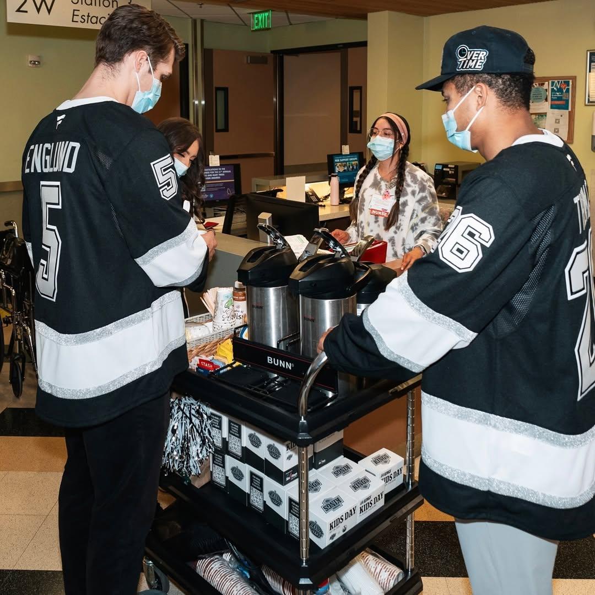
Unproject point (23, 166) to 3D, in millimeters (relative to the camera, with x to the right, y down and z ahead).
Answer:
(-689, -330, 1714)

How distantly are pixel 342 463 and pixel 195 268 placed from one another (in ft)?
2.43

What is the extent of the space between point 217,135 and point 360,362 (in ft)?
24.9

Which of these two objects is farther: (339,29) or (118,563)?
(339,29)

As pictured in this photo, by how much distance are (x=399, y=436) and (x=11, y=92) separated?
548 cm

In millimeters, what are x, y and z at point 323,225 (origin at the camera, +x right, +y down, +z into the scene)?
(210, -580, 5465)

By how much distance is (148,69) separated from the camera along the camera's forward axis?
1.70 m

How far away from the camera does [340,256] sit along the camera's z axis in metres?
1.76

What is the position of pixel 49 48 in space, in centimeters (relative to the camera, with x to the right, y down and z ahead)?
(-242, -243, 664)

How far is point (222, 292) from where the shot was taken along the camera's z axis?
7.25ft

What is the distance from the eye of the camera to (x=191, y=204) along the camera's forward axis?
306 cm

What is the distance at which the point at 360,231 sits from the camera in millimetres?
3514

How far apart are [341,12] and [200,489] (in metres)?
6.04

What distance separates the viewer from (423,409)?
1.44 meters

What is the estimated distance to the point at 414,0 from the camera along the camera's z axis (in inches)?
241

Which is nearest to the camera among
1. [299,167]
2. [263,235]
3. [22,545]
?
[22,545]

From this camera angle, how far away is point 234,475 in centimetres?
200

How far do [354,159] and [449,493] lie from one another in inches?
216

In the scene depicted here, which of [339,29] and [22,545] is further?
[339,29]

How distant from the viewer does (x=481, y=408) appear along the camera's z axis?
4.42 feet

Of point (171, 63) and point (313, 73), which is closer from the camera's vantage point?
point (171, 63)

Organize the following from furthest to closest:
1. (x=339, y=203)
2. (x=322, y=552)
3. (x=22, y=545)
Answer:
(x=339, y=203), (x=22, y=545), (x=322, y=552)

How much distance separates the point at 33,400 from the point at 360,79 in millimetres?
6548
